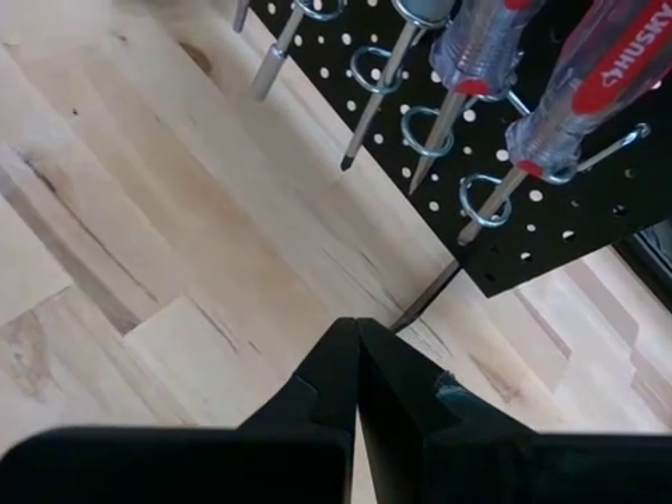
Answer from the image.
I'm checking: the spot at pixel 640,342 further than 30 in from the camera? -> No.
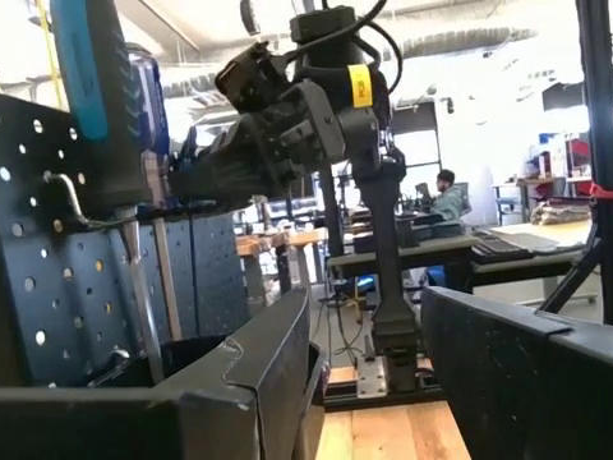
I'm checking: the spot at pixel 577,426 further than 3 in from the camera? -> No.
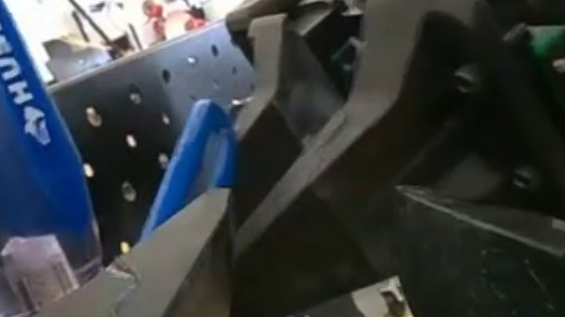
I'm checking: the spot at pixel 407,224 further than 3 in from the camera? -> Yes.
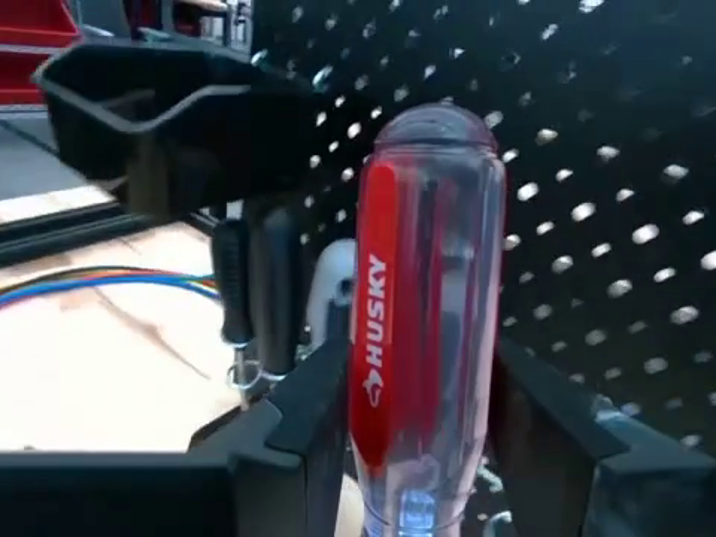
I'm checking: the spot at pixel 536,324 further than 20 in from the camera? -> No.
